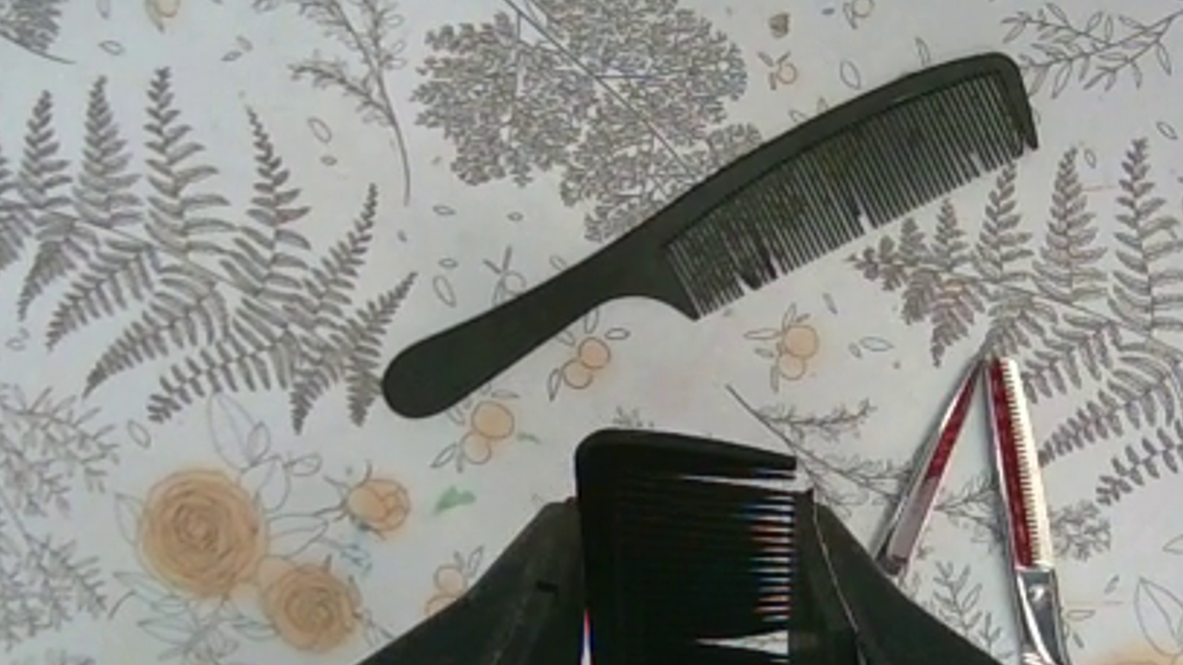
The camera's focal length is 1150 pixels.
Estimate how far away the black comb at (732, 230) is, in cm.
33.4
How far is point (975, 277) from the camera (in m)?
0.331
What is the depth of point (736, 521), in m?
0.147
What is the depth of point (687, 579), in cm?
14.8
